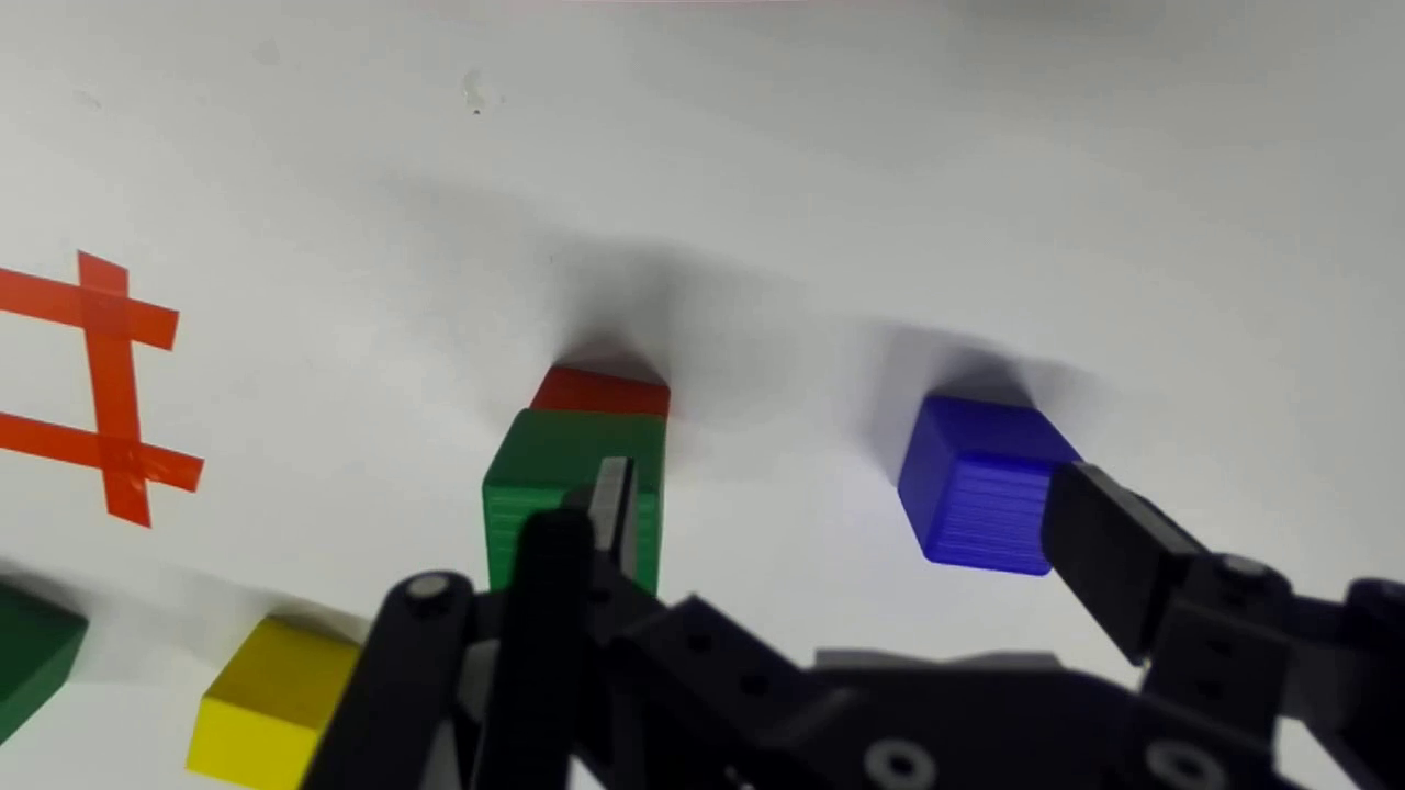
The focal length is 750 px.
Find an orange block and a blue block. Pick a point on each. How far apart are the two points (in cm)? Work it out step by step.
Orange block: pixel (573, 391), depth: about 28.8 cm
Blue block: pixel (988, 448), depth: about 26.7 cm
Offset across the image: about 15.2 cm
Depth offset = 28.8 - 26.7 = 2.1 cm
Distance = sqrt(offset across the image^2 + depth offset^2) = sqrt(15.2^2 + 2.1^2) = 15.3 cm
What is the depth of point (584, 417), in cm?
24.9
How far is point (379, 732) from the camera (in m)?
0.08
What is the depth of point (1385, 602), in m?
0.11
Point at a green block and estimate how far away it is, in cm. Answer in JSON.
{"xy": [558, 442], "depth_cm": 23.2}
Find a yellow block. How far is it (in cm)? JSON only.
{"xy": [270, 698], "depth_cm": 32.7}
